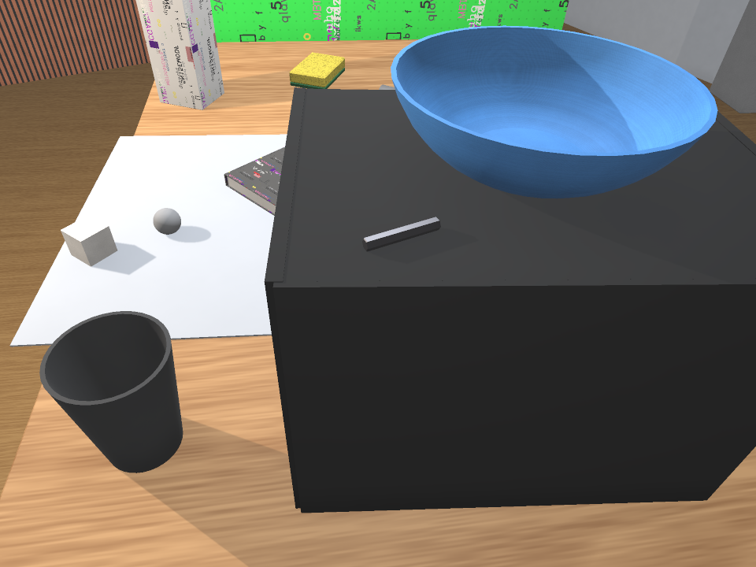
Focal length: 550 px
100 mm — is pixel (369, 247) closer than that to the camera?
nope
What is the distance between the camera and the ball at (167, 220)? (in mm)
608 mm
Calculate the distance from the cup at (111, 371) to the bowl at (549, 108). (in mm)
369 mm
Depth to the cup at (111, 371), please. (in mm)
418 mm
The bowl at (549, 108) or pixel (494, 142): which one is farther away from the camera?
the bowl at (549, 108)
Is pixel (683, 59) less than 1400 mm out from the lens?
nope
